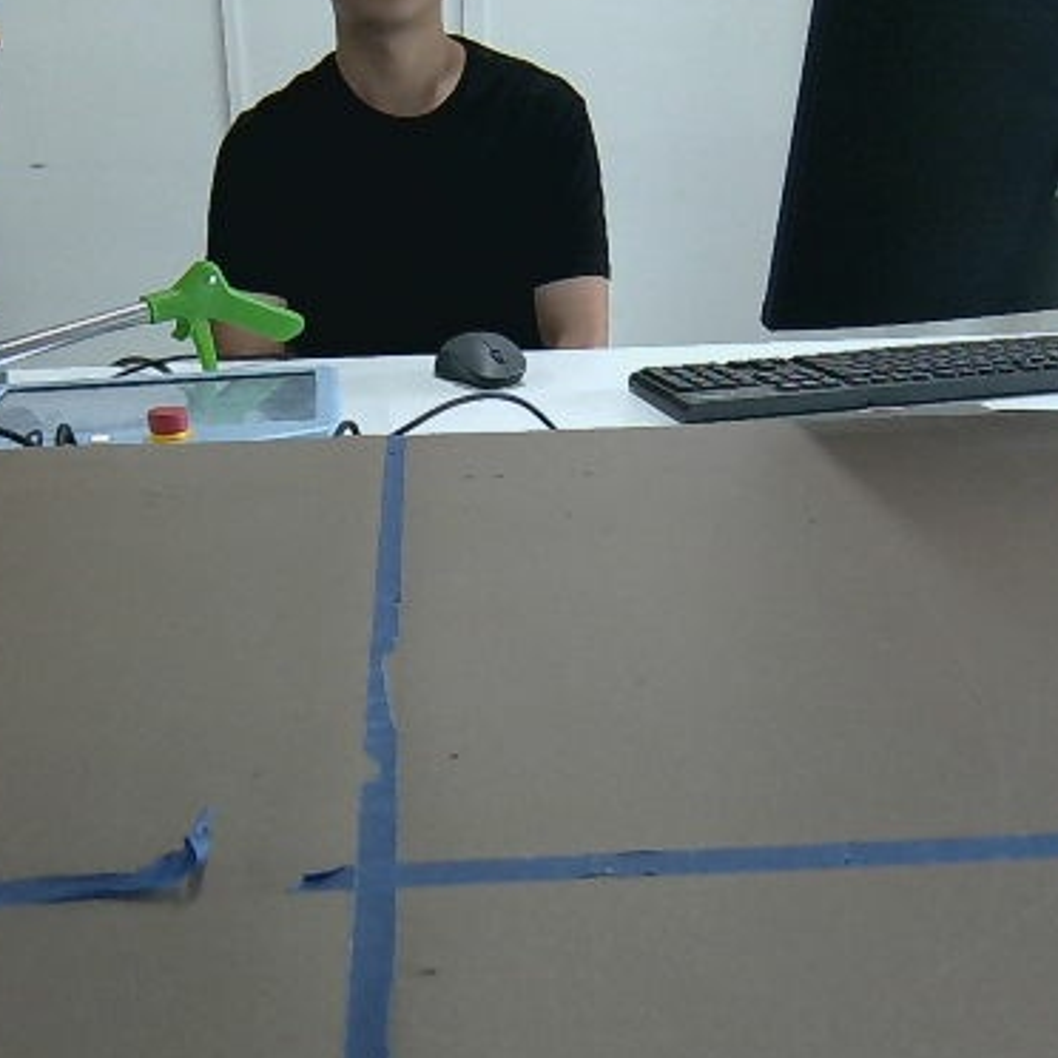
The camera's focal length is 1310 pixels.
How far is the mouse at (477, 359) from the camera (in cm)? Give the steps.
Physical size ~ 8.5 cm
Edges: (436, 359), (524, 359)
Apparent size = 524 - 436 = 88 px
Depth = focal length * physical size / apparent size = 1310 * 8.5 / 88 = 126.5 cm
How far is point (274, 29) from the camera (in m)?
2.32
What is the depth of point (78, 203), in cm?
241.5
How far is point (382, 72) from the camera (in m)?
1.48
